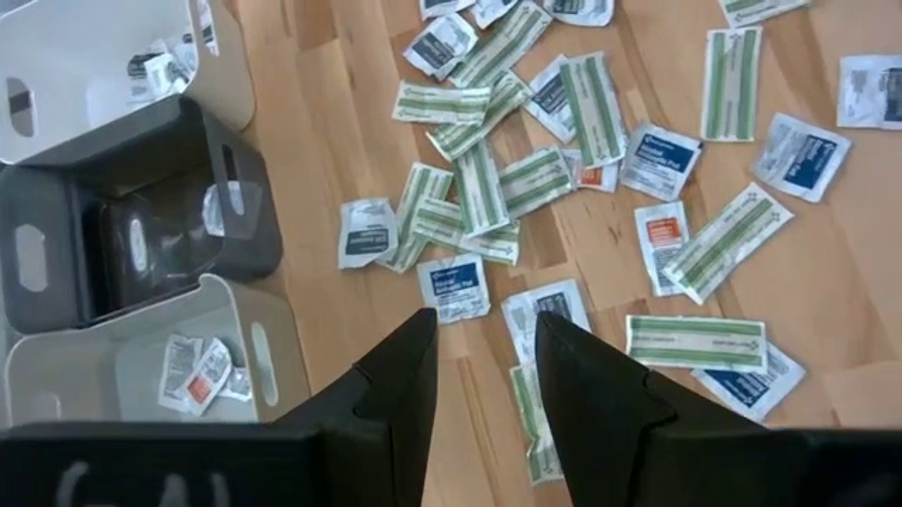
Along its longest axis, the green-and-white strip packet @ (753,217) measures 87 millimetres.
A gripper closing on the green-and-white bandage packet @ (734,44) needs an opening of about 35 millimetres.
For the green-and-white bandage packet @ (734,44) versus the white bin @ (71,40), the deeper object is the white bin.
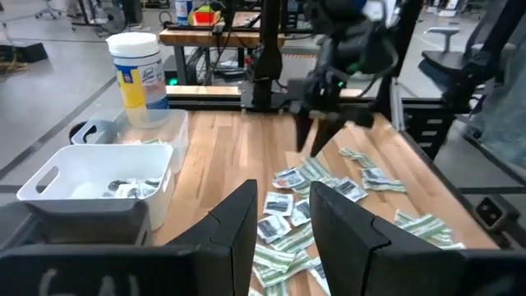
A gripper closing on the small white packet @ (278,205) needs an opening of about 50 millimetres.
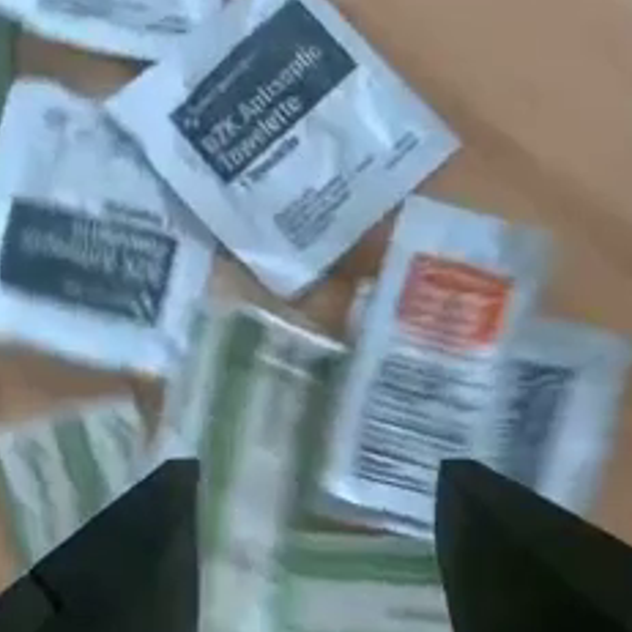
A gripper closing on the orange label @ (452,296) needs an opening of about 21 millimetres.
